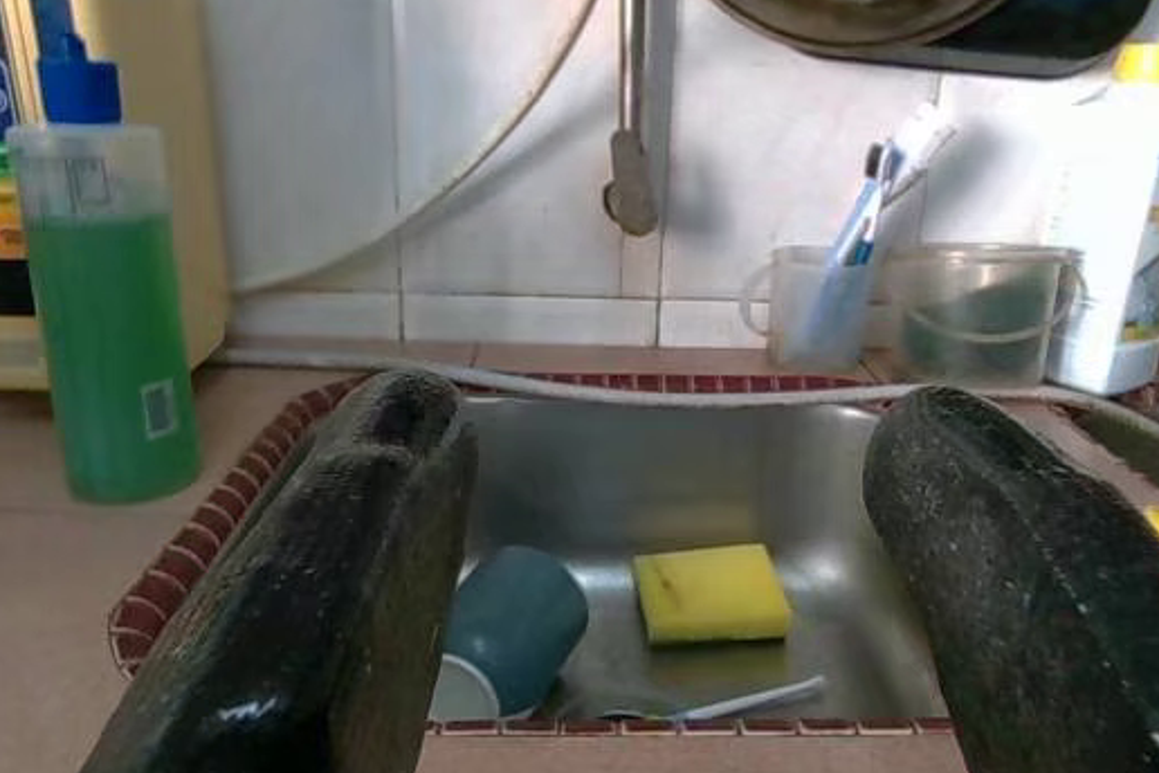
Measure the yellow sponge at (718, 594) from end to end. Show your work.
Physical size ≈ 9.3 cm
Edge pixels: (641, 601), (780, 589)
Size in pixels = √((780 − 641)² + (601 − 589)²) = 140 px
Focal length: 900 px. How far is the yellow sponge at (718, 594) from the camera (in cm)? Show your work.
Distance = focal length × physical size ÷ size in pixels = 900 × 9.3 ÷ 140 = 59.8 cm
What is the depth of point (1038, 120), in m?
0.646
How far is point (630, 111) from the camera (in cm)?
59.8
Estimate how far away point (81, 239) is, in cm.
38.4
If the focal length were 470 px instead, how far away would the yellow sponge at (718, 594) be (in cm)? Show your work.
Distance = focal length × physical size ÷ size in pixels = 470 × 9.3 ÷ 140 = 31.2 cm
